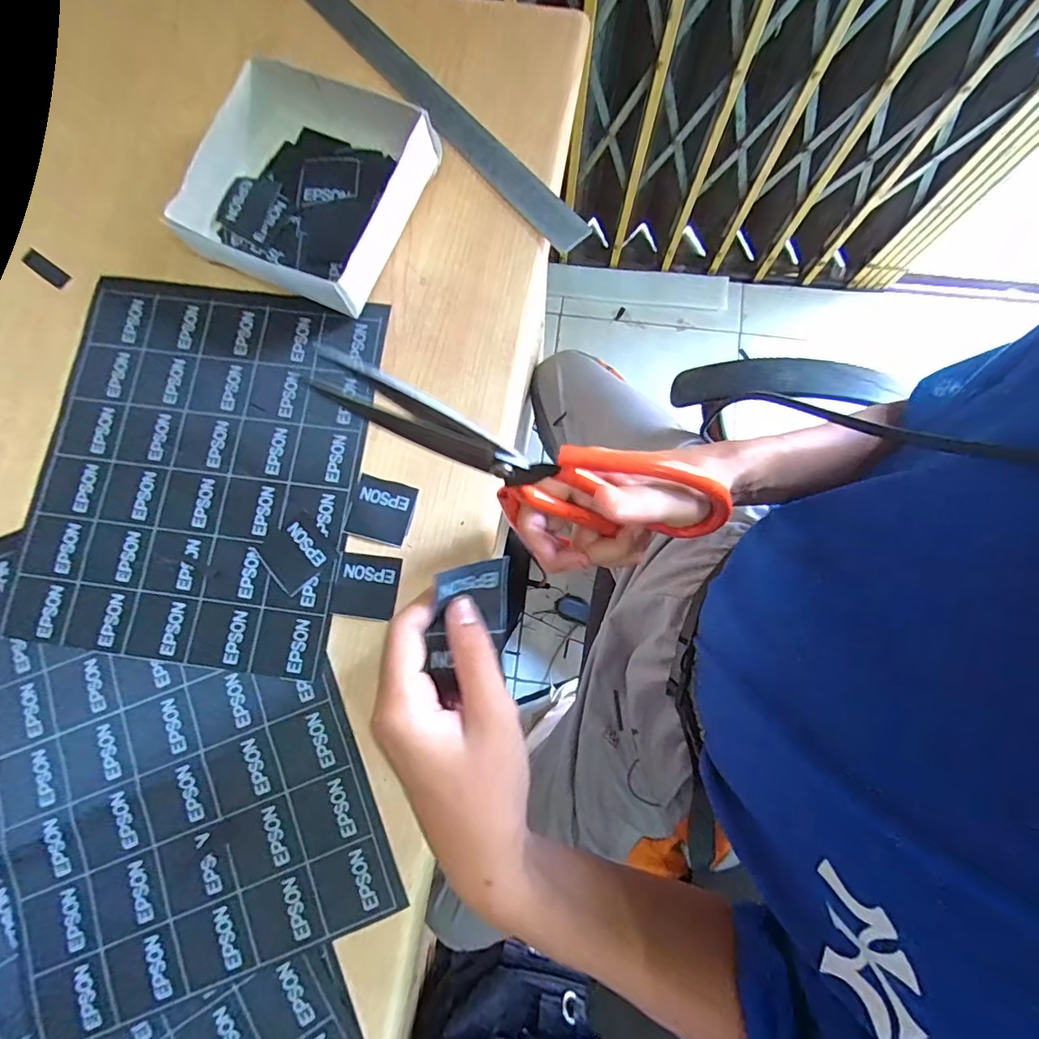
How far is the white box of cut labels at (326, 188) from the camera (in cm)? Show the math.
Edges: (356, 86), (254, 279)
True span ≈ 15.0 cm
Span in pixels = sqrt((356 - 254)^2 + (279 - 86)^2) = 218 px
Focal length ≈ 520 px
Distance from the camera = focal length * true span / span in pixels = 520 * 15.0 / 218 = 35.8 cm
